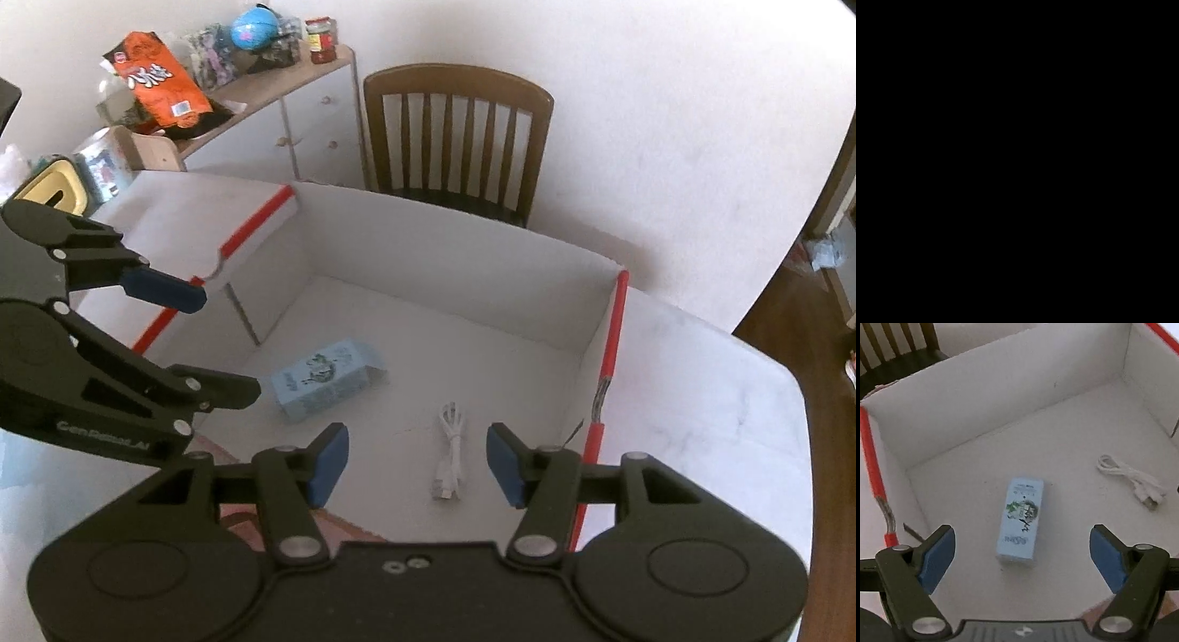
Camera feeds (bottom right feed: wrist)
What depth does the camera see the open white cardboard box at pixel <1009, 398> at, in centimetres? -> That's 32.0 cm.
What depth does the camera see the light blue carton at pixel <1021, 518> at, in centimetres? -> That's 26.2 cm.
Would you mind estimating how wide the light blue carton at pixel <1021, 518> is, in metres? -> Around 0.031 m, I'd say.
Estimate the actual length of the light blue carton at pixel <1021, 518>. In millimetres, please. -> About 72 mm.
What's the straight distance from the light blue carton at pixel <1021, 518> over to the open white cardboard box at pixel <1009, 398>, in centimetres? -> Somewhere around 12.5 cm.
